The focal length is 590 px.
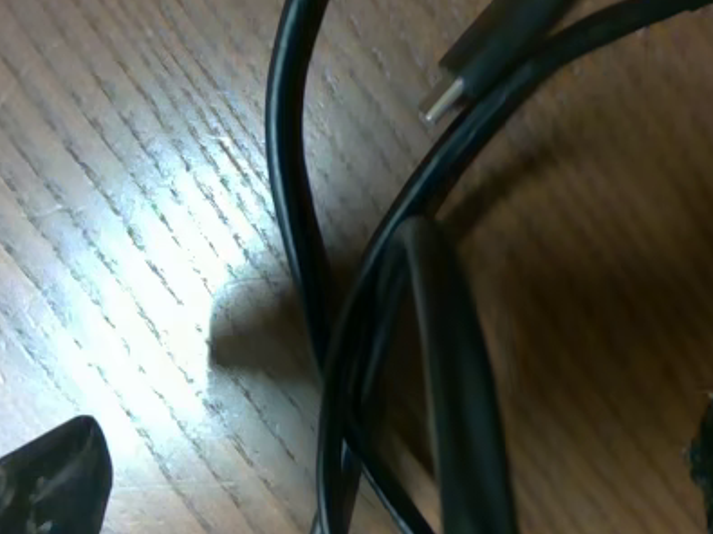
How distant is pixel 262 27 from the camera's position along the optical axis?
0.101 meters

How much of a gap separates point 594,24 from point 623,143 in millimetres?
20

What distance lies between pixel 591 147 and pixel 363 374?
2.30 inches

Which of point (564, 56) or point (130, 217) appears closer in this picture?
point (564, 56)

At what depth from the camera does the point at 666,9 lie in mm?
88

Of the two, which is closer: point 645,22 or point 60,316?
point 645,22

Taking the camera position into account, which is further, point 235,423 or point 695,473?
point 235,423

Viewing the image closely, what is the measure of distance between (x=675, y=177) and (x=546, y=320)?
0.108 ft

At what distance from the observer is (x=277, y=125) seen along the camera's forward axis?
0.338 ft

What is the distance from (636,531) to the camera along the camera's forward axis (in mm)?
114

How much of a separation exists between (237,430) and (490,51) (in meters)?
0.089

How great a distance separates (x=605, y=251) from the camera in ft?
0.330

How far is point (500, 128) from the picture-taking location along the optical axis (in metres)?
0.098

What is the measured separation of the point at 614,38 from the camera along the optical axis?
0.091 m

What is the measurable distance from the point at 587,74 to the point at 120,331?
101mm

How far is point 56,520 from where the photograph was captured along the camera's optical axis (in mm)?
86

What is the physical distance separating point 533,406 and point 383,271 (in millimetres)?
39

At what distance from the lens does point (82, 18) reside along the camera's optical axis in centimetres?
10.6

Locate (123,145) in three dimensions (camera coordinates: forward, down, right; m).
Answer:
(0.111, -0.023, -0.044)

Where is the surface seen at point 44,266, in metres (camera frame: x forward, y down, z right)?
(0.122, 0.000, -0.063)

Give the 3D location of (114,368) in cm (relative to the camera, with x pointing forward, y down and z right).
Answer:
(12.5, 2.1, -5.0)
